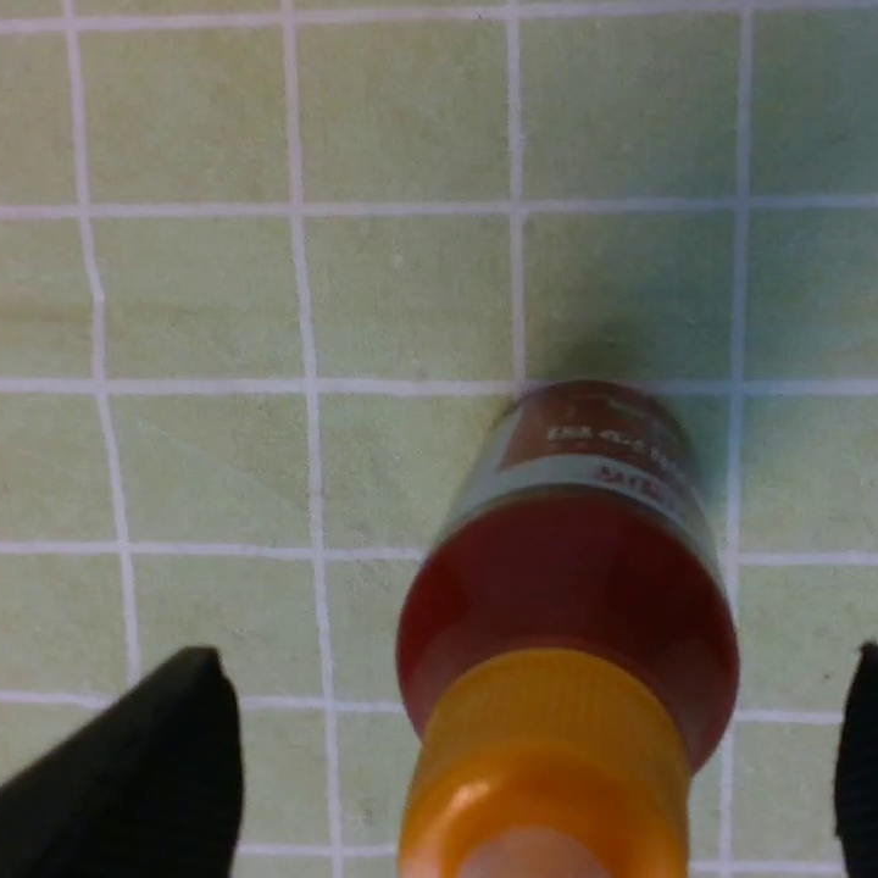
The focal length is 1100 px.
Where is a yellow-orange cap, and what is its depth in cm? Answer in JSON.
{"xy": [550, 776], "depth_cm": 11.1}
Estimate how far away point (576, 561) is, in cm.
14.9
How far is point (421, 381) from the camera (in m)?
0.251
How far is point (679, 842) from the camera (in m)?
0.114
